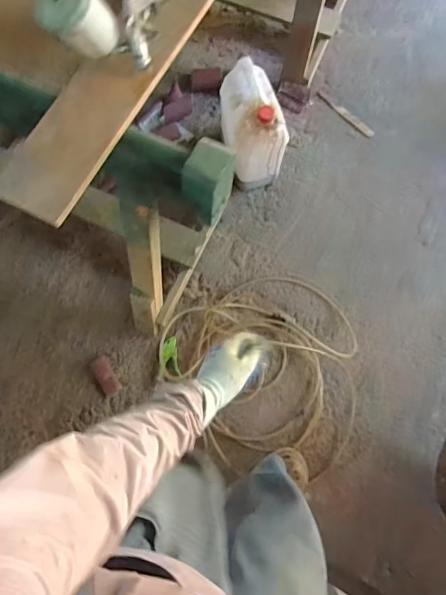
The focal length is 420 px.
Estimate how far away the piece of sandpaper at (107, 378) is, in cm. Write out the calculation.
Edges: (95, 358), (114, 395)
Real size ≈ 12.9 cm
Apparent size = √((114 - 95)² + (395 - 358)²) = 42 px
Distance from the camera = focal length × real size / apparent size = 420 × 12.9 / 42 = 129.0 cm
